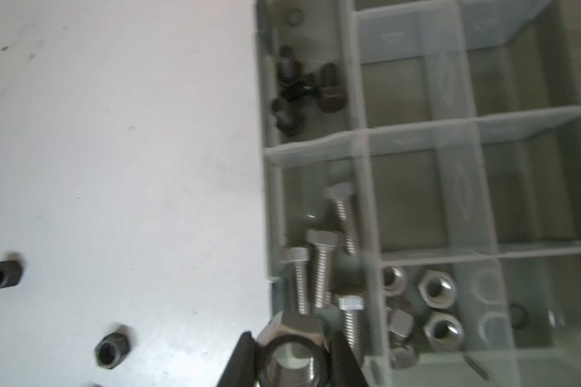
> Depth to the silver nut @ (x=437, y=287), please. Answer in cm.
Close to 20.1 cm.
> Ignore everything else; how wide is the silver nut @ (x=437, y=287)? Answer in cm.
Maybe 2.8 cm.
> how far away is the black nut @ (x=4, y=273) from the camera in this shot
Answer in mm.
224 mm.
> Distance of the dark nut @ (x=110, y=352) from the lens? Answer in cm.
It's about 21.6 cm away.
